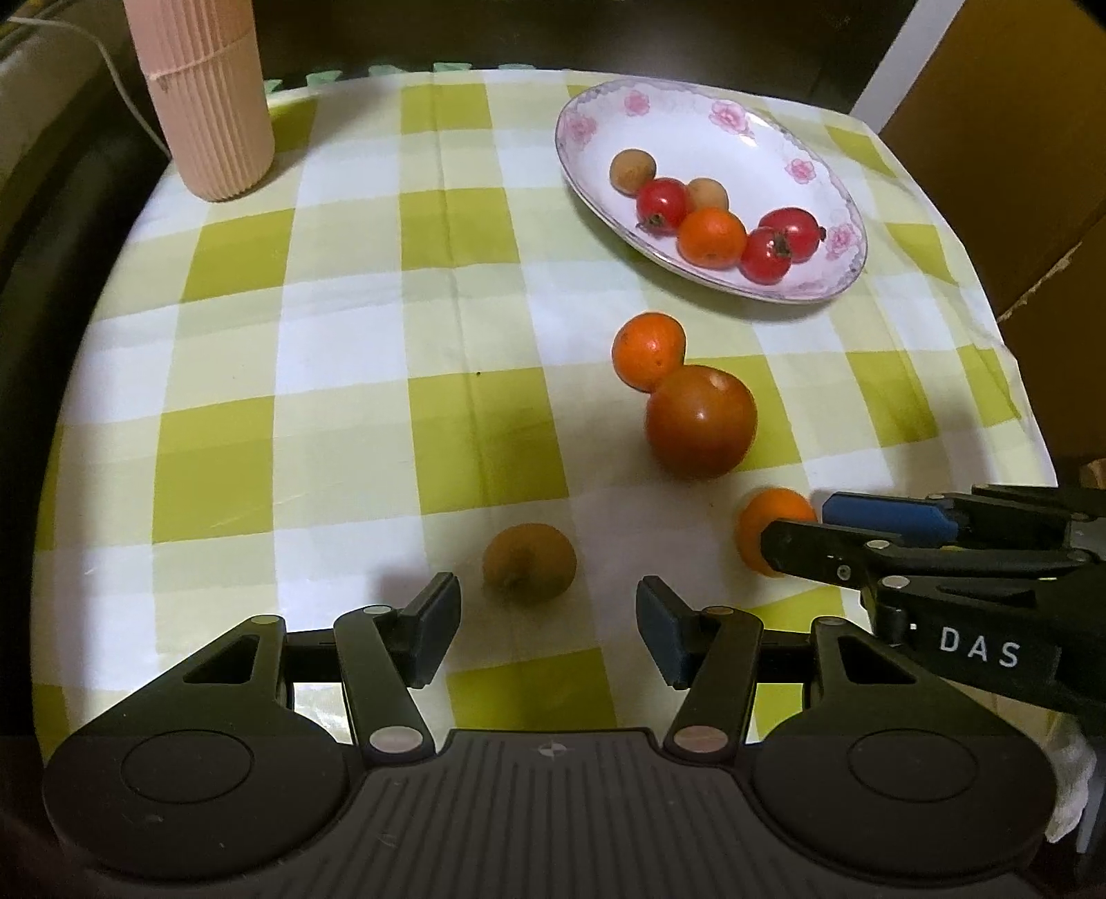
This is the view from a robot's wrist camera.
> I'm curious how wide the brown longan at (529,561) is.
Probably around 3.3 centimeters.
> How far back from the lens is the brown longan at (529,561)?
About 16.9 centimeters.
